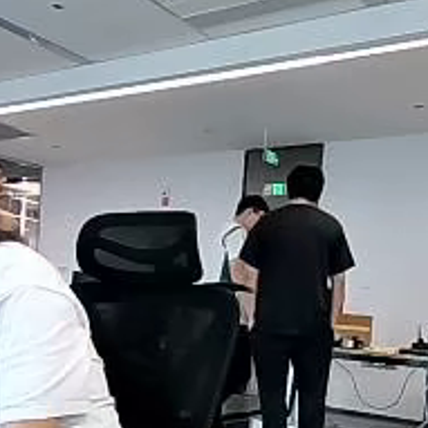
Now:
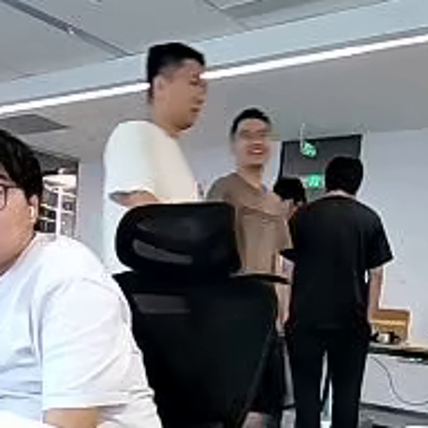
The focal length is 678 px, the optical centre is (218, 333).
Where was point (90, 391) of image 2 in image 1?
[48, 401]
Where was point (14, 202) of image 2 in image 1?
moved
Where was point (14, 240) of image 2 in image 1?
moved
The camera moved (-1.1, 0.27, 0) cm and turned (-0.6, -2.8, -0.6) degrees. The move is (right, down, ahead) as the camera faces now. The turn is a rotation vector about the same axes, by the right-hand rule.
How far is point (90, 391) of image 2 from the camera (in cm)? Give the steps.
Match in image 1: (48, 401)
Lens distortion: small
Without the rotation = (48, 401) rotated by (0.6, 2.8, 0.6) degrees = (82, 392)
Shift in x = 82 - 90 = -8 px, too small to triangulate
Depth ≈ 106.8 cm
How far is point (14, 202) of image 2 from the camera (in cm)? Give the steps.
Match in image 1: it moved, so can't triangulate
Depth ≈ 111.4 cm
